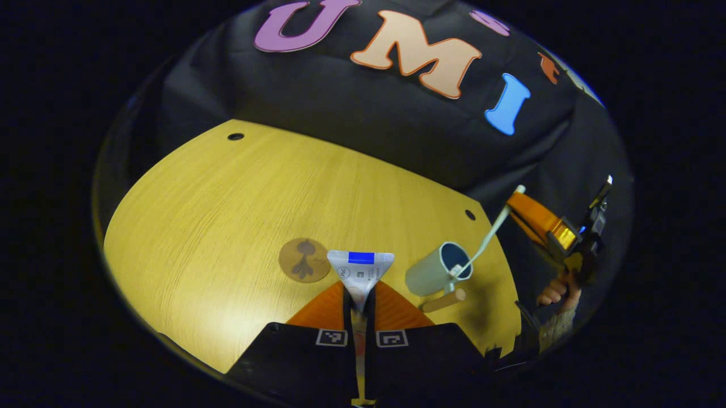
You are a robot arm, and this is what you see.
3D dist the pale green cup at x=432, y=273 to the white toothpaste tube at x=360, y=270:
17 centimeters
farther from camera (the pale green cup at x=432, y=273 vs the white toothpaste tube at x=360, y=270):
the pale green cup
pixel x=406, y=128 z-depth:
50 centimeters
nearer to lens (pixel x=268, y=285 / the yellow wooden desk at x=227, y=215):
pixel x=268, y=285
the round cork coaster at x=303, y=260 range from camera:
27 centimeters
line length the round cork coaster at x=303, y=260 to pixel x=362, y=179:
31 centimeters
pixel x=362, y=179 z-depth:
50 centimeters
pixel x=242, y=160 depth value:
37 centimeters
